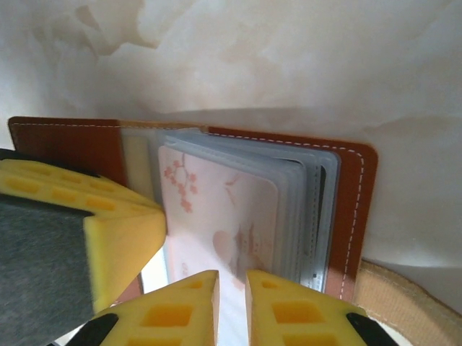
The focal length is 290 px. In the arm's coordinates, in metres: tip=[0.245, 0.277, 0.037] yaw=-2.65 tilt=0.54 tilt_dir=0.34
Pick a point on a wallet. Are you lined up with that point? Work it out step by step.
Wallet: at (276, 203)
Going straight down, the gripper lands at: (245, 268)
Offset right in the picture ≈ 0.010 m
Offset up in the picture ≈ 0.027 m
Picture right, in the arm's axes = (cos(yaw), sin(yaw)) = (cos(-2.65), sin(-2.65)) = (-0.882, -0.472)
Picture up, in the arm's axes = (-sin(yaw), cos(yaw)) = (0.472, -0.882)
Move = offset right · picture right + offset up · picture up = 0.010 · (-0.882, -0.472) + 0.027 · (0.472, -0.882) = (0.004, -0.029) m
Target = tip + move = (0.245, 0.277) + (0.004, -0.029) = (0.249, 0.248) m
Length of the move = √(0.004² + (-0.029)²) = 0.029 m
Lined up (within 0.02 m)? 0.029 ≥ 0.02, so no
